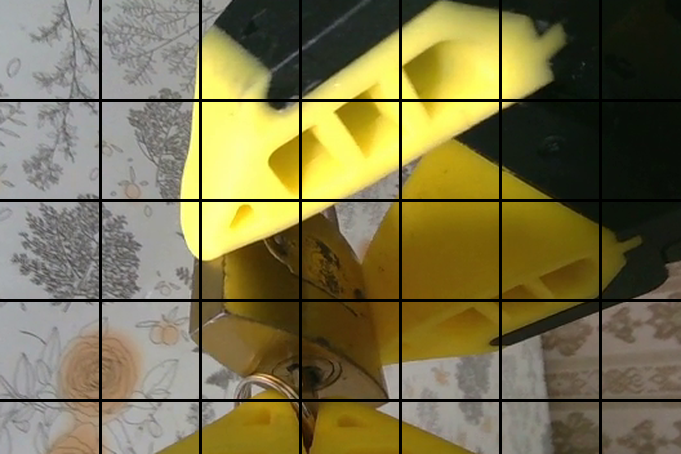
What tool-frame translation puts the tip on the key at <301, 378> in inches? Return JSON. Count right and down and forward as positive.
{"right_in": -0.1, "down_in": -0.4, "forward_in": 0.0}
